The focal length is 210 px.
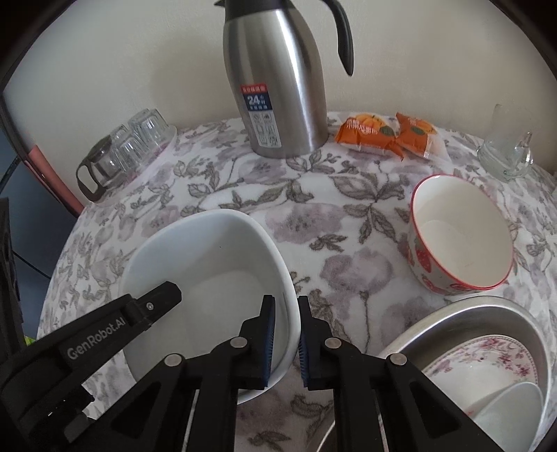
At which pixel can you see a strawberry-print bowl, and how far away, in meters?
(463, 236), 0.179 meters

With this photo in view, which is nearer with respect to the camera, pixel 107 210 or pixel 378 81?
pixel 378 81

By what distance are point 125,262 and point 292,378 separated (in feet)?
0.88

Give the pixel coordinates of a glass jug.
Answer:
(505, 156)

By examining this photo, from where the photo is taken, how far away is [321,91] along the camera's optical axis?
9.26 inches

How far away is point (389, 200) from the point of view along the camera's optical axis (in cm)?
21.7

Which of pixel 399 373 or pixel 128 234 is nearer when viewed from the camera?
pixel 399 373

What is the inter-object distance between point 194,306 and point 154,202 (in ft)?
0.77

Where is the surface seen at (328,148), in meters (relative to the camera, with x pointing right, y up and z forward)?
(0.068, 0.143, 0.288)

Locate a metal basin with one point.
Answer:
[522,313]

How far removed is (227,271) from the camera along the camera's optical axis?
0.17m

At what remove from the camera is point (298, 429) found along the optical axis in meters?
0.13

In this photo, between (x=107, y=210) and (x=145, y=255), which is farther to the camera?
(x=107, y=210)

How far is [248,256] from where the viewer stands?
5.65 inches

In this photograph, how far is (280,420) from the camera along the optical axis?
0.441 feet

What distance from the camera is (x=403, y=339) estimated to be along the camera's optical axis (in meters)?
0.10

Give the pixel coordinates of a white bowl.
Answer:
(508, 410)

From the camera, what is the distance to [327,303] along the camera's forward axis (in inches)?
7.14

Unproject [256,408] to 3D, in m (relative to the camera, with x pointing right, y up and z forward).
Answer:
(-0.022, -0.139, 0.143)

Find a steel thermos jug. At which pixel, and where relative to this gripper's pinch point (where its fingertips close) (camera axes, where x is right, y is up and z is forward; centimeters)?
[282,80], offset (-0.1, 23.0, 6.6)

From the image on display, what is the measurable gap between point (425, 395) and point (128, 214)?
1.405 ft

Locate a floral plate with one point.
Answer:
(487, 354)

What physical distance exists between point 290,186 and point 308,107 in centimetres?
11.3
